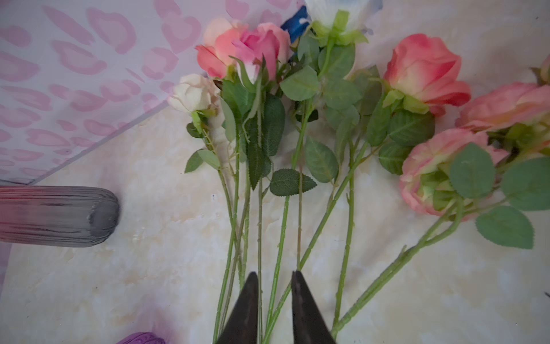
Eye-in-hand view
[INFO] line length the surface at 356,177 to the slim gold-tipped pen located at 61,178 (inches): Can't see any slim gold-tipped pen.
[INFO] flowers position in the image: 292,181
